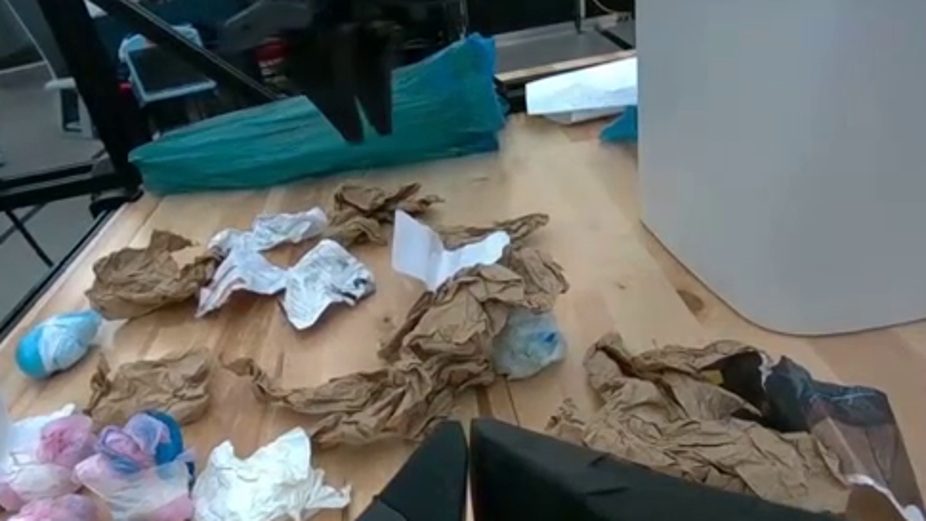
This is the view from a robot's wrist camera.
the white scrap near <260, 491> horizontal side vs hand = left
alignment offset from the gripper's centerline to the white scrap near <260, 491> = left: 7.8 cm, down: 11.2 cm
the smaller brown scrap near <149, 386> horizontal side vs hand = left
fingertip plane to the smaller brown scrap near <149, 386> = 24.7 cm
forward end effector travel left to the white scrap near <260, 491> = 14.6 cm
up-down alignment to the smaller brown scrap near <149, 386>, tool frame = down: 10.6 cm
